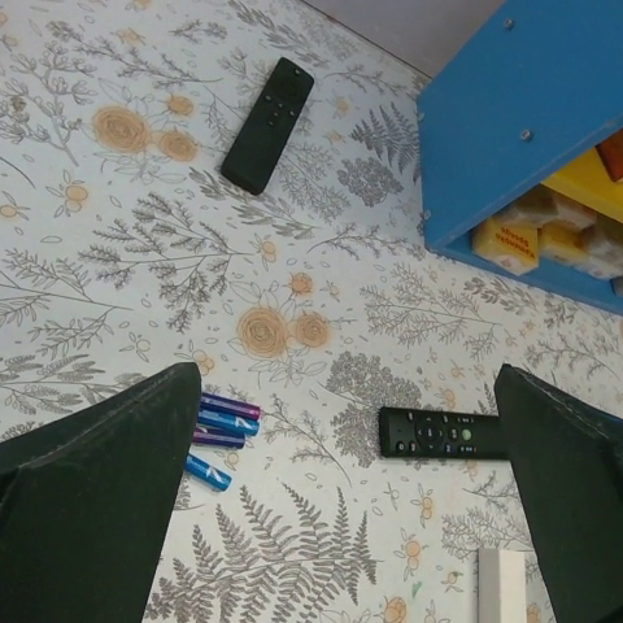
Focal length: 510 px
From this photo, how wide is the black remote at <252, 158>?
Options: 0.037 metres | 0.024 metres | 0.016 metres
0.037 metres
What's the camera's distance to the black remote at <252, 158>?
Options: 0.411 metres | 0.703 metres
0.411 metres
